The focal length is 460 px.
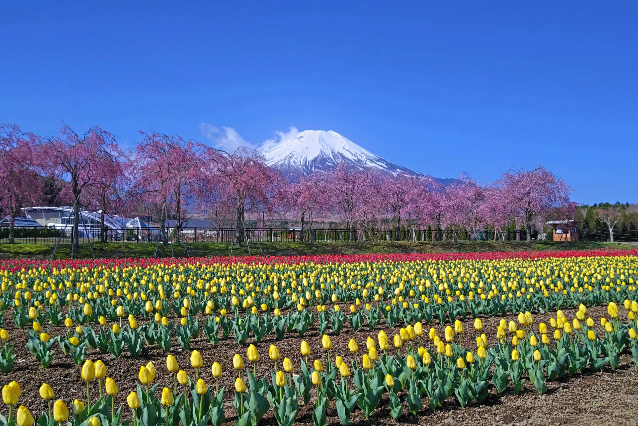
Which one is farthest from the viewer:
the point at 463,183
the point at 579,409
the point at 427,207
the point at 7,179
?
the point at 463,183

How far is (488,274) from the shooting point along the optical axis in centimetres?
1134

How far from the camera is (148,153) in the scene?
2564 centimetres

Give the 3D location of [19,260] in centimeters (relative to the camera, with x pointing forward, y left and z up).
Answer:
(1412, 922, -146)

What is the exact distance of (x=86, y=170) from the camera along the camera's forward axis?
24141 mm

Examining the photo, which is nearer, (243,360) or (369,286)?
(243,360)

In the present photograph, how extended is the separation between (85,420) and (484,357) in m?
3.20

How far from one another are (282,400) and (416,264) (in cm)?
1149

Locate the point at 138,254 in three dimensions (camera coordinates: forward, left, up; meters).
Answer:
(20.73, 8.18, -1.87)

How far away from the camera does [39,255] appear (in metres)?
19.4

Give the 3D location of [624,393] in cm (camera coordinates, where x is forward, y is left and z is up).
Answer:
(422, -281, -166)

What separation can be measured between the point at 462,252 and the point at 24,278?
76.5 ft

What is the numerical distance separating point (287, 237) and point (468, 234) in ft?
71.7

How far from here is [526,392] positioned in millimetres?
4215

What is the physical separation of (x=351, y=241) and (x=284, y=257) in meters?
16.7

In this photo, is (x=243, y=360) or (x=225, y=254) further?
(x=225, y=254)

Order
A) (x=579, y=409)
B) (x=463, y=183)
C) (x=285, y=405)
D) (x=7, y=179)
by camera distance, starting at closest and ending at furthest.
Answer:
(x=285, y=405) < (x=579, y=409) < (x=7, y=179) < (x=463, y=183)

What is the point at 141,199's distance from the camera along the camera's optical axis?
25609 millimetres

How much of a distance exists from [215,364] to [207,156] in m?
24.7

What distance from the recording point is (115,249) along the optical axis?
71.7 feet

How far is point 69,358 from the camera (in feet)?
17.7

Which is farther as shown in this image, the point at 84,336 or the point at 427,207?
the point at 427,207

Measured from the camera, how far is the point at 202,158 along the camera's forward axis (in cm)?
2669
